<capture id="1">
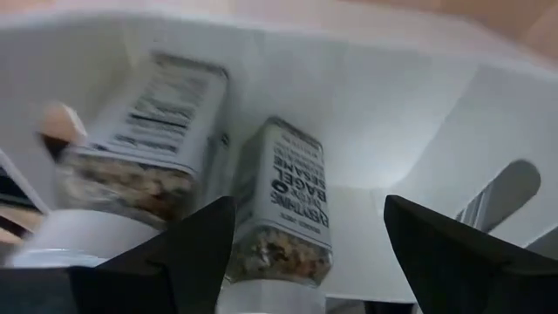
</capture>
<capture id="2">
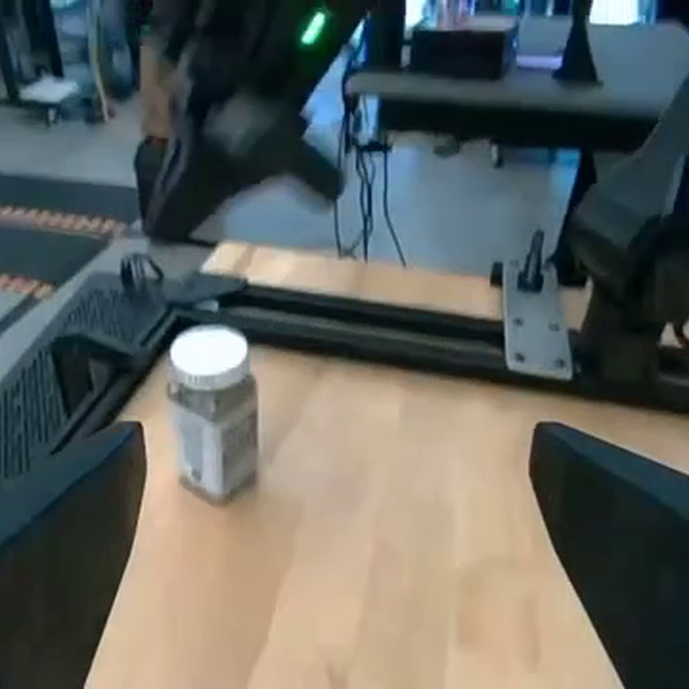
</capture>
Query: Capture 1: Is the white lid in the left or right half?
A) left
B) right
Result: A) left
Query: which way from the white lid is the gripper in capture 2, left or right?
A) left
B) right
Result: B) right
